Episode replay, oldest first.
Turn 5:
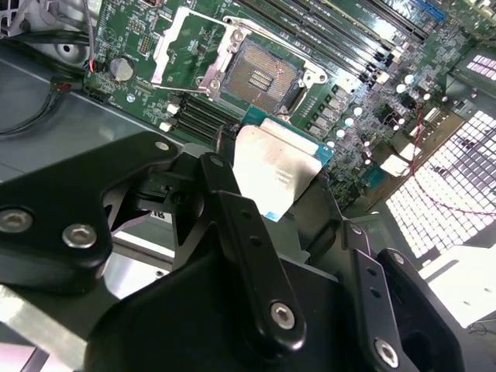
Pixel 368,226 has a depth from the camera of 28.7 cm.
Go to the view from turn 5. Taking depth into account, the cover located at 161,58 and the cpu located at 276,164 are 13.3 cm apart.
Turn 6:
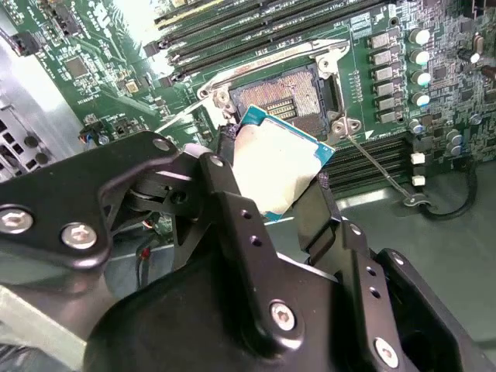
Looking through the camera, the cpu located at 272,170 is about 14.8 cm away.
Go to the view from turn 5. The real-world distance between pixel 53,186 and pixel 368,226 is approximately 27.1 cm.
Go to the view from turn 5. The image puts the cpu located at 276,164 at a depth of 14.6 cm.
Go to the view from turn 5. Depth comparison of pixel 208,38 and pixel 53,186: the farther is pixel 208,38.
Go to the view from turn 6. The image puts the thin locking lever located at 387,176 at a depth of 24.3 cm.
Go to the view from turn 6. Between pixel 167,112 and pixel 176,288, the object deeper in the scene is pixel 167,112.
